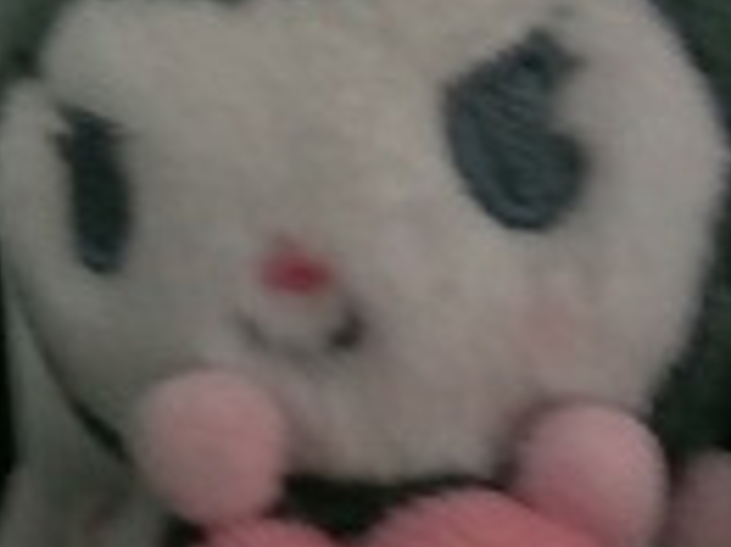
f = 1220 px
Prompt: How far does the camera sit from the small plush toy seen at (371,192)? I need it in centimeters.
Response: 7.3 centimeters

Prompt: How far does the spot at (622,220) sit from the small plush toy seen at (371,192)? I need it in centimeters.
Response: 1.5 centimeters

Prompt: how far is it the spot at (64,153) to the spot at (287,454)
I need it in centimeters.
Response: 2.9 centimeters

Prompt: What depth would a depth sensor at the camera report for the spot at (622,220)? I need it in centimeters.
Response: 7.4 centimeters

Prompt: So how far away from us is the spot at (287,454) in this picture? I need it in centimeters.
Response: 6.6 centimeters

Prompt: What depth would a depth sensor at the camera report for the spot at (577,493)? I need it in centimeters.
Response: 6.4 centimeters

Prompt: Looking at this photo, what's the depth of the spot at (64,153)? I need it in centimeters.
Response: 8.1 centimeters

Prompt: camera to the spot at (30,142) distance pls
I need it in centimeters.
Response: 8.3 centimeters

